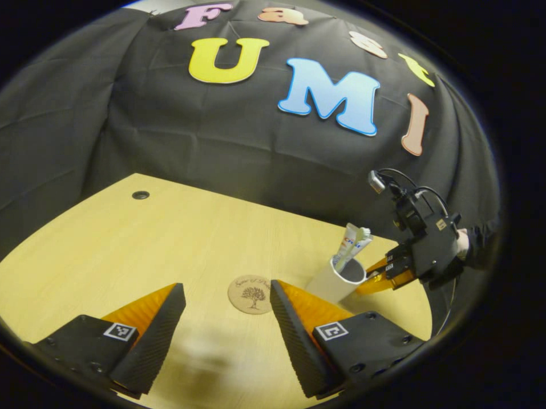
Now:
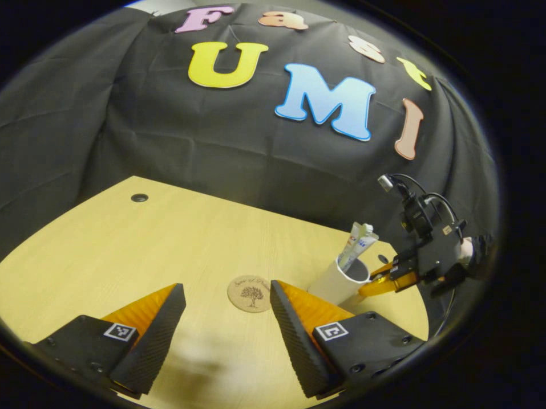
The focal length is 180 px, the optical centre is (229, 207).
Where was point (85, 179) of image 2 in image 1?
[88, 177]
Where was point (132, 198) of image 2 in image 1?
[133, 196]
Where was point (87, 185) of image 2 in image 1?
[89, 183]
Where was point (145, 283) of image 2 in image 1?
[145, 283]
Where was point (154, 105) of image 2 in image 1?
[155, 102]
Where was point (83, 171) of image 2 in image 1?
[85, 170]
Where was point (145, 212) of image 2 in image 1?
[146, 210]
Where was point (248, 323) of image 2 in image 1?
[248, 324]
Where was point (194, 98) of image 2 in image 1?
[195, 95]
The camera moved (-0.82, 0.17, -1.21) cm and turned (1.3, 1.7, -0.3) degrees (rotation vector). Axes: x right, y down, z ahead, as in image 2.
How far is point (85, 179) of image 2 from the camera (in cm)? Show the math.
Match in image 1: (88, 177)
Lens distortion: too large to triangulate
Depth: about 82.5 cm
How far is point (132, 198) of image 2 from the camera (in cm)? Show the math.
Match in image 1: (133, 196)
Lens distortion: too large to triangulate
Depth: about 53.1 cm
